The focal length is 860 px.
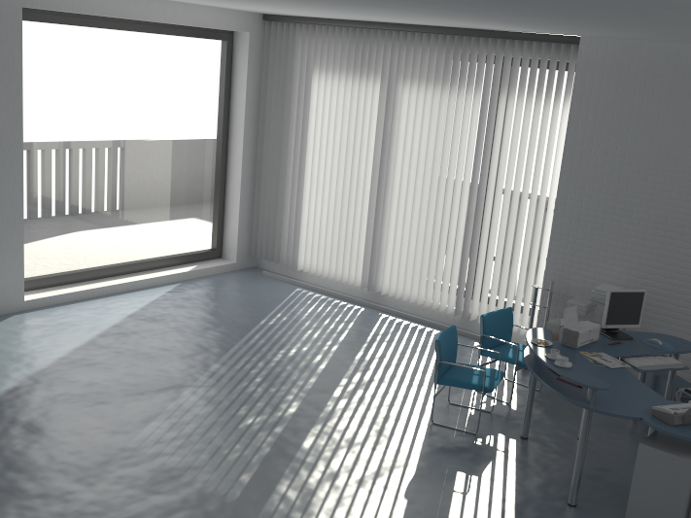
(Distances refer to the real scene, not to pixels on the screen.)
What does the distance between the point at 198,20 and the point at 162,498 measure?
240 inches

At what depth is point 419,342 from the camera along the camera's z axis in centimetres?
896

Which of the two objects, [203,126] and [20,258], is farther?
[203,126]

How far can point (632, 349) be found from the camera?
686cm

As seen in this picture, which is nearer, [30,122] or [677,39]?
[677,39]

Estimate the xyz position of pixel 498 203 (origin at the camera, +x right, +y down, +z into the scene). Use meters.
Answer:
(1.60, -0.58, 9.02)

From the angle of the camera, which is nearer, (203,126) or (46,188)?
(46,188)

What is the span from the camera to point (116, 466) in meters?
5.82

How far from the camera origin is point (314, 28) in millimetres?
10244

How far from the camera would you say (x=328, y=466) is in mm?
6072

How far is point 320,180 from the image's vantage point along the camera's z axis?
10445 mm

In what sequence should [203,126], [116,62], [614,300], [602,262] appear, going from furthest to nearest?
[203,126] → [116,62] → [602,262] → [614,300]

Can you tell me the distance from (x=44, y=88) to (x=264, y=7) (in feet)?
7.85

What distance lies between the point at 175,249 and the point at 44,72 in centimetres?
275

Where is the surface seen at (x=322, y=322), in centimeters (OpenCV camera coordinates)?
(-25, 69, 935)

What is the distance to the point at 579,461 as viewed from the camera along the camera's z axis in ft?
18.8

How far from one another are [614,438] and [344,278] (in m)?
4.27

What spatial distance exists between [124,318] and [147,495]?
3664 mm

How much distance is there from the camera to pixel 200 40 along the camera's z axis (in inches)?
408

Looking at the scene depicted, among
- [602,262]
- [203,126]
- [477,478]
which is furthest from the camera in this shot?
[203,126]

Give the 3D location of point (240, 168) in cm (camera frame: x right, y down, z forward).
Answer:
(-131, -113, 1089)

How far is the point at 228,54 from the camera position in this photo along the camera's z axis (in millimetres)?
10660

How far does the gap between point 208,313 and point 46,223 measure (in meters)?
1.95
